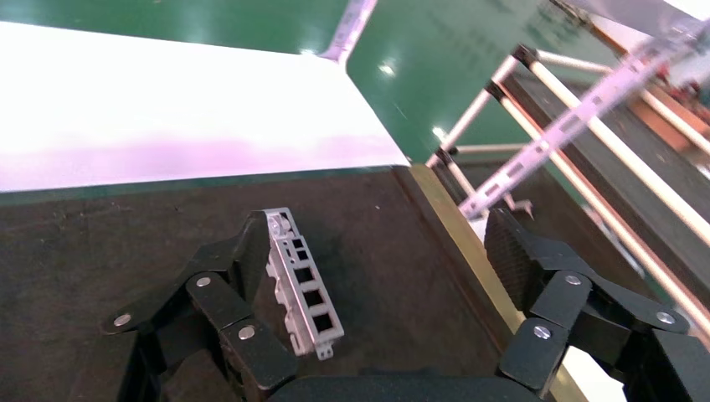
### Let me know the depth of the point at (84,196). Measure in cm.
~27.5 centimeters

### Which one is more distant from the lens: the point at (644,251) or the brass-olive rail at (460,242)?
the point at (644,251)

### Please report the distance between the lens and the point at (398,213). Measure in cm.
~41.3 centimeters

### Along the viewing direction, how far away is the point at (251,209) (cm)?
~33.5 centimeters

